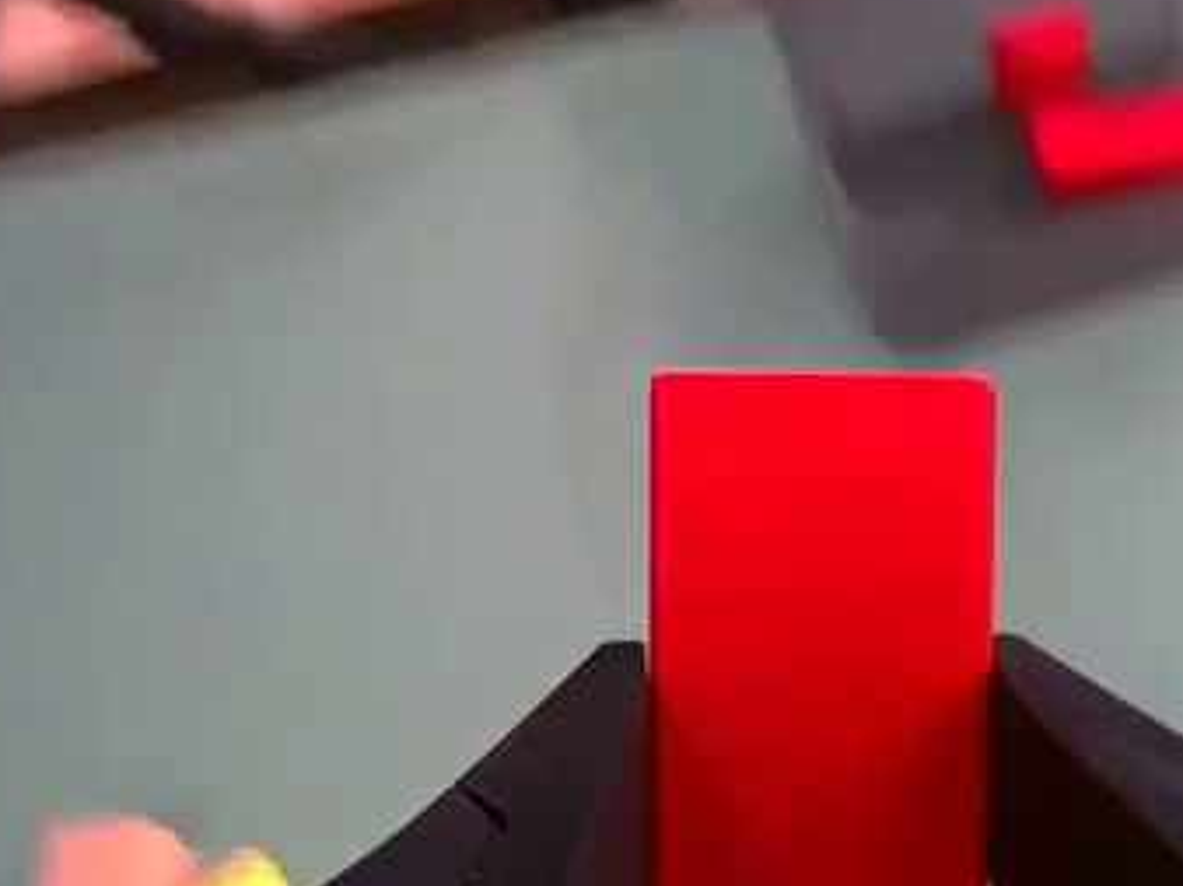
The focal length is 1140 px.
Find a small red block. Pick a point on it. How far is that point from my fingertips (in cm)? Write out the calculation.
Where the fingertips would meet: pixel (840, 707), depth ≈ 10.9 cm
Small red block: pixel (1041, 40), depth ≈ 45.2 cm
Forward = object depth − fingertip depth = 45.2 − 10.9 = 34.3 cm
Right of the fingertips ≈ 11.4 cm
Down from the fingertips ≈ -20.7 cm
Straight-line distance = √(forward² + right² + down²) = √(34.3² + 11.4² + (-20.7)²) = 41.7 cm
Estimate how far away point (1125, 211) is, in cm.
37.0
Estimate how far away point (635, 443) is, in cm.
42.0
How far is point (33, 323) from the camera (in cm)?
50.7
